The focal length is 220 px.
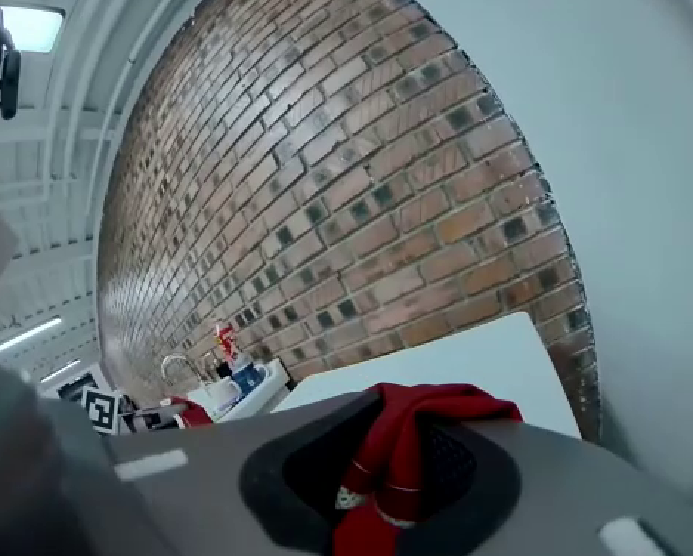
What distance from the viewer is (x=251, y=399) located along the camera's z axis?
0.58 m

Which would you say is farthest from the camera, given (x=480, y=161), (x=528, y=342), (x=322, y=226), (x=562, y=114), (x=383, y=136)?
(x=322, y=226)

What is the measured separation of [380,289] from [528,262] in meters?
0.32

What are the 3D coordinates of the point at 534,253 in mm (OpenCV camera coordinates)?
(363, -51, 341)

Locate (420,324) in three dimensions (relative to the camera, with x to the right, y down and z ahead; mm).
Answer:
(167, 107, 484)

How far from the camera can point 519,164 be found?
1.042 feet

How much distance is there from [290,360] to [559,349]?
750mm

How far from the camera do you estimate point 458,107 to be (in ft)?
1.12

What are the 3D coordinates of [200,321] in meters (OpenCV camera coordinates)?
(-0.631, 0.179, 0.895)

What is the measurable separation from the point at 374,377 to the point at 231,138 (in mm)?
772

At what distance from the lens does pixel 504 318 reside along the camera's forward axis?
384mm

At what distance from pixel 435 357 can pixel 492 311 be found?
160 millimetres

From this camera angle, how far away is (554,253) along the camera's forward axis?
321 mm

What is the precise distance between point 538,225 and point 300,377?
77.4 cm

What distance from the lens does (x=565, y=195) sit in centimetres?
27.5

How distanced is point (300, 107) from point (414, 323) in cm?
59.3

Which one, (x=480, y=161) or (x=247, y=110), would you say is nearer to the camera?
(x=480, y=161)

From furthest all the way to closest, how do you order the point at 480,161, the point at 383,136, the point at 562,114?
the point at 383,136 > the point at 480,161 > the point at 562,114

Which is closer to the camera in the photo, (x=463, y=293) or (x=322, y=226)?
(x=463, y=293)

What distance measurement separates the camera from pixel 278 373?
69.3cm

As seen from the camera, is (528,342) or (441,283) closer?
(528,342)

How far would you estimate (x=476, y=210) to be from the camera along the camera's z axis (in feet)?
1.24

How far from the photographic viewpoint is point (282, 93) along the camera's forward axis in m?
0.50
